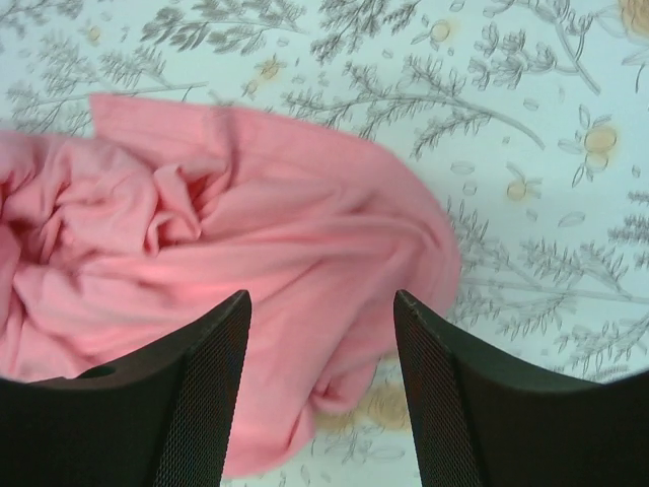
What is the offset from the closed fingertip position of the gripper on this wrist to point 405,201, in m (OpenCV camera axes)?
(0.044, -0.044, 0.063)

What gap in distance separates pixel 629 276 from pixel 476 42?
13.6cm

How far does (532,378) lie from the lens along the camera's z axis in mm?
68

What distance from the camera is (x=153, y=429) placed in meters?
0.066

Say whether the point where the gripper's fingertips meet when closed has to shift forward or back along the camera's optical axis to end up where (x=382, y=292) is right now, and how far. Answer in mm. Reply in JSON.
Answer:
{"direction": "forward", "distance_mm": 67}

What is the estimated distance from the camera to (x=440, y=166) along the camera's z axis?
0.209 metres

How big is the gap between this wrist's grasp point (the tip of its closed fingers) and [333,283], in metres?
0.077

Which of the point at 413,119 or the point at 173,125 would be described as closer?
the point at 413,119

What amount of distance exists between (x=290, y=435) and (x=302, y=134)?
17.7 cm

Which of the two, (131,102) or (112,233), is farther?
(131,102)

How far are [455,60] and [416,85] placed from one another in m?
0.022

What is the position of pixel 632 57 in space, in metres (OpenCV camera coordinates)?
(0.139, -0.086, 0.179)

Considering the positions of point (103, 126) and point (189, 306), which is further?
point (103, 126)

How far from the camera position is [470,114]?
20.2 centimetres

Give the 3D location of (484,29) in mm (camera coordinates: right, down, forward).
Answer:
(79, -108, 195)

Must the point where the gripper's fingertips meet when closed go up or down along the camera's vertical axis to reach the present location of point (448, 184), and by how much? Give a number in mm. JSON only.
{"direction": "up", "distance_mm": 53}

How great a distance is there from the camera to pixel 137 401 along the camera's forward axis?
6.0 cm

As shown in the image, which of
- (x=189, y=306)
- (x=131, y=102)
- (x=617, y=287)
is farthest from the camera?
(x=131, y=102)

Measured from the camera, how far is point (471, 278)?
0.212 meters

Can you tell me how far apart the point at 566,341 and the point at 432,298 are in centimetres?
7.0

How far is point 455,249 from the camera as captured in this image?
211mm

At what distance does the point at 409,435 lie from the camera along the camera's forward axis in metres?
0.233

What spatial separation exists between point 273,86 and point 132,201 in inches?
4.12

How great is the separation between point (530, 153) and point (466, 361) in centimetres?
15.3

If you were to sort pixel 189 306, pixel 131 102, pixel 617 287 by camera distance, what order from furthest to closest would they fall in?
pixel 131 102, pixel 189 306, pixel 617 287

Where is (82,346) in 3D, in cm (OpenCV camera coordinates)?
(-15.8, 6.4, 25.7)

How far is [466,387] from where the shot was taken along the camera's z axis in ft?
0.234
